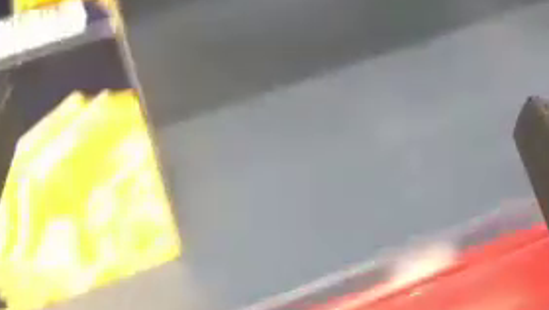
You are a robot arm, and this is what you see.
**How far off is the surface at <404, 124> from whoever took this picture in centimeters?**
31.2 centimetres.

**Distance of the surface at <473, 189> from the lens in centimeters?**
27.5 centimetres.

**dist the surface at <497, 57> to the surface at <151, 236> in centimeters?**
21.2 centimetres.

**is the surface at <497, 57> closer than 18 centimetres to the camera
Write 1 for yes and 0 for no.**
0

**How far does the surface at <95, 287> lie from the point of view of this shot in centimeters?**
24.7 centimetres.

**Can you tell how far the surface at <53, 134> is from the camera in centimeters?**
20.8 centimetres.

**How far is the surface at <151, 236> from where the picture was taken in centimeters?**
24.6 centimetres.

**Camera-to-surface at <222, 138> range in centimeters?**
31.4 centimetres.

